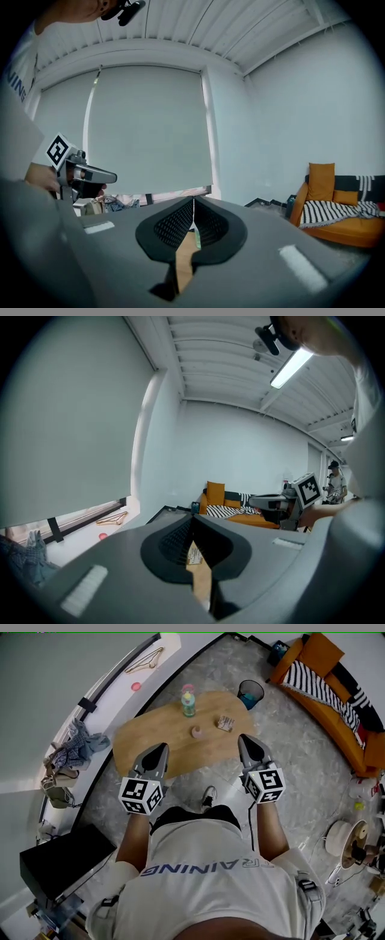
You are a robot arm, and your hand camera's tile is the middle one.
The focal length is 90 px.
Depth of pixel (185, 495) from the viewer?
around 2.06 metres
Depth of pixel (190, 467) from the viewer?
around 2.03 metres
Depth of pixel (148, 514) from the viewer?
around 1.30 metres
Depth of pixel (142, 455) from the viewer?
around 1.02 metres
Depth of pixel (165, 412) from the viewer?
around 1.35 metres
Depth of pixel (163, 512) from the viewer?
around 1.84 metres
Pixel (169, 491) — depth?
around 2.08 metres
